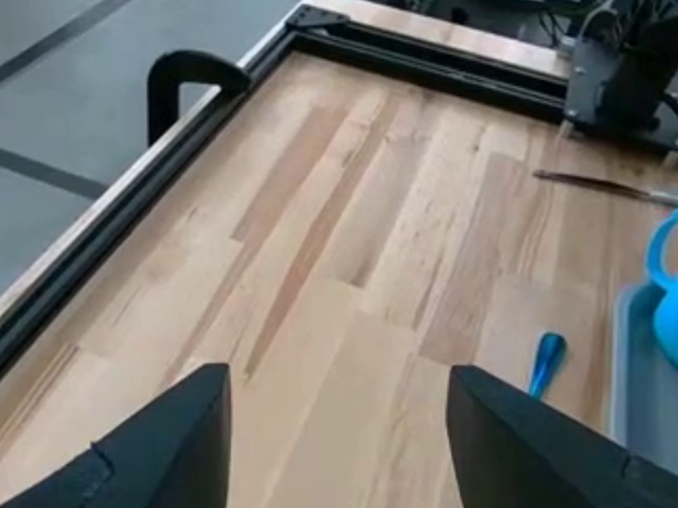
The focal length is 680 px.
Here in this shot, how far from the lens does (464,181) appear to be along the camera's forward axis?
645 millimetres

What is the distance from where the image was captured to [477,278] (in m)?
0.55

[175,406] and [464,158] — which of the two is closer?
[175,406]

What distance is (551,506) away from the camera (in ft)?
0.24

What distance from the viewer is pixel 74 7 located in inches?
106.48

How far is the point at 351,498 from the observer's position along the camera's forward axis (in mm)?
386

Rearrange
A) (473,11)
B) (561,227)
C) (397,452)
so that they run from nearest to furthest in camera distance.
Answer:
(397,452)
(561,227)
(473,11)

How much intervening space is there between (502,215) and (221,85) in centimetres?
29.5

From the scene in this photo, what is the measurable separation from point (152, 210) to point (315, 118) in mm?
217

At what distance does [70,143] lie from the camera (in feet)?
6.54

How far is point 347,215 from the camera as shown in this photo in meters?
0.58

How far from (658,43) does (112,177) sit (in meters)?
1.55

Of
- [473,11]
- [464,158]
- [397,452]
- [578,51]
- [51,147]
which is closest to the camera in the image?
[397,452]

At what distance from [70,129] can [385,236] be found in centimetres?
175.7

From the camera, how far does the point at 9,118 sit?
2046 millimetres

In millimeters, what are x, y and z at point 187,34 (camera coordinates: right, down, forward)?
(-599, -861, 2672)

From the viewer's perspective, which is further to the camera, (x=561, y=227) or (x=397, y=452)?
(x=561, y=227)

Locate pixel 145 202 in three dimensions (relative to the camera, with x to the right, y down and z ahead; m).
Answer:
(-0.157, -0.041, 0.542)

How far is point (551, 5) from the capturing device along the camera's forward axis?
2.71 meters

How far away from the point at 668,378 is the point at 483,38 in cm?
52.1

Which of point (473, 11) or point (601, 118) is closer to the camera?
point (601, 118)

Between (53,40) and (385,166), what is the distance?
2243 mm

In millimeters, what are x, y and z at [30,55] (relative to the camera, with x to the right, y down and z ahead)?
(-1097, -704, 2359)
